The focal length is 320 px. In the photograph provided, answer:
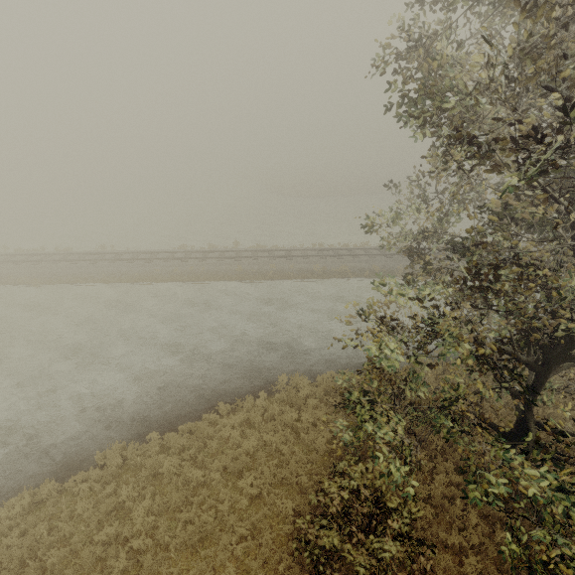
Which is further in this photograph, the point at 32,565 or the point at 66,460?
the point at 66,460

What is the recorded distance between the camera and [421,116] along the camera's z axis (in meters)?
5.57

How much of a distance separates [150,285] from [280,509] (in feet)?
61.8

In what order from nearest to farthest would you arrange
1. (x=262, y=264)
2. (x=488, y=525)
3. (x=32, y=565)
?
(x=32, y=565) → (x=488, y=525) → (x=262, y=264)

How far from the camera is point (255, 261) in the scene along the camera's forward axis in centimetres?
2595

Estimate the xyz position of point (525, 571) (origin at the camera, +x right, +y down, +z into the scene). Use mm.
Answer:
(6082, 7250, 7858)

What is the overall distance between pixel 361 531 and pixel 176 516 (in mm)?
5536

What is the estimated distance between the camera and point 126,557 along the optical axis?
8082mm

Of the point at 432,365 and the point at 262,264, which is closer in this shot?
the point at 432,365

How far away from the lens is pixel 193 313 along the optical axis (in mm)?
20115

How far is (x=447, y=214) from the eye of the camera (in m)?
11.0

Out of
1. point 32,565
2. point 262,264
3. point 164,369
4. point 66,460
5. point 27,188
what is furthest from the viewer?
point 27,188

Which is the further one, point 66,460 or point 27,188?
point 27,188

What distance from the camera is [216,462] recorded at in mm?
10429

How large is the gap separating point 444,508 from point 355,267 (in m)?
18.3

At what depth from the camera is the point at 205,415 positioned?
40.4ft

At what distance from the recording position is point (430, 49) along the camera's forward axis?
262 inches

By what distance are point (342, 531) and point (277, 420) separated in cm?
506
